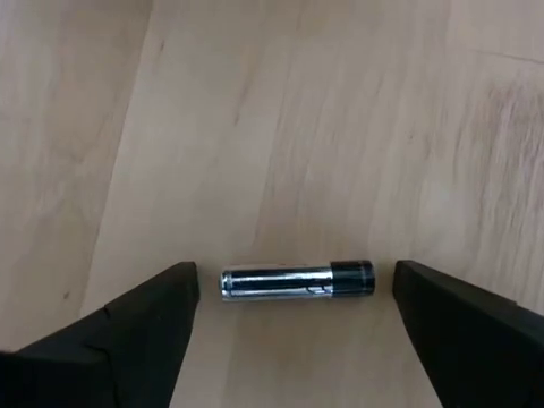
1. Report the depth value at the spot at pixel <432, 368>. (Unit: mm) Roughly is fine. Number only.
86
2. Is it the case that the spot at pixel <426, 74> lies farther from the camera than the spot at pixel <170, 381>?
yes
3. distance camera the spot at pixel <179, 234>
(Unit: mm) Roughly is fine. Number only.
109
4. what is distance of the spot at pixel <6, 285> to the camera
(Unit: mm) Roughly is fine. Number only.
106
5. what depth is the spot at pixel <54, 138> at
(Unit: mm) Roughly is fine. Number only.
110
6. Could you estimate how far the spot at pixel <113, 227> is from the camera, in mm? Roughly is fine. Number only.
108
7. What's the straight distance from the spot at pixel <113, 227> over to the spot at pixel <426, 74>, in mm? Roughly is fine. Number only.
106
